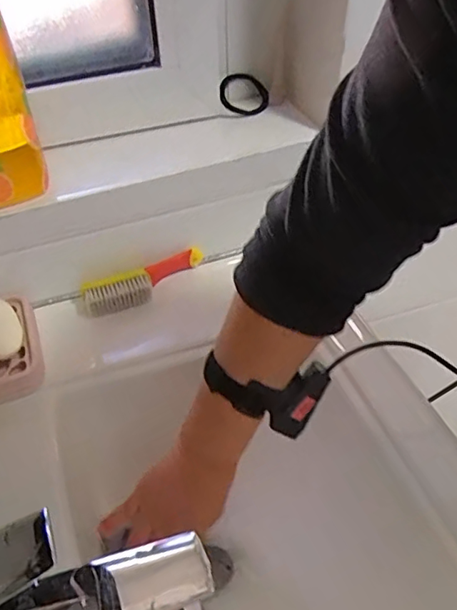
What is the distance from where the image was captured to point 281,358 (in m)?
0.424

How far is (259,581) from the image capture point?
0.527 meters

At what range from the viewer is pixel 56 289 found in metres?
0.628

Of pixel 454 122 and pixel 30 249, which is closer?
pixel 454 122

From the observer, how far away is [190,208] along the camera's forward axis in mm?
629

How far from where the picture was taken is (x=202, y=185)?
61.6 centimetres

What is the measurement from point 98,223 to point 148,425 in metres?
0.234

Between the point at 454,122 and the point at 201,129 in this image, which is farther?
the point at 201,129

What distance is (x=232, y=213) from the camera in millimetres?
650

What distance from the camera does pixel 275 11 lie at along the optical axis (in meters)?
0.646

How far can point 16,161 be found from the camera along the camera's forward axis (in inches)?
20.87

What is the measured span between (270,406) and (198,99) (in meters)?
0.394

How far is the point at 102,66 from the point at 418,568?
624 millimetres

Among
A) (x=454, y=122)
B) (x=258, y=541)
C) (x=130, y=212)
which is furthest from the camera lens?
(x=130, y=212)

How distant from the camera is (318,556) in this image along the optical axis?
53.6 cm

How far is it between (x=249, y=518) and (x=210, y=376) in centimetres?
18.5

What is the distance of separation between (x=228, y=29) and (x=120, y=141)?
0.588ft

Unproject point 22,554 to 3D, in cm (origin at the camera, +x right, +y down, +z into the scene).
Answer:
(-9.6, 11.7, 23.7)

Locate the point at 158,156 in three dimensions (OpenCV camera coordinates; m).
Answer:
(-0.090, -0.187, 0.675)

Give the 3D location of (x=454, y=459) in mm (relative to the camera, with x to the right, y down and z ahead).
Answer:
(216, 150, 540)

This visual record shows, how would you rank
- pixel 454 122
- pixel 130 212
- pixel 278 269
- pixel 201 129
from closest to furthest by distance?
pixel 454 122 → pixel 278 269 → pixel 130 212 → pixel 201 129

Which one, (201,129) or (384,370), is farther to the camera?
(201,129)

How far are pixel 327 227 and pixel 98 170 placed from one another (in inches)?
16.30
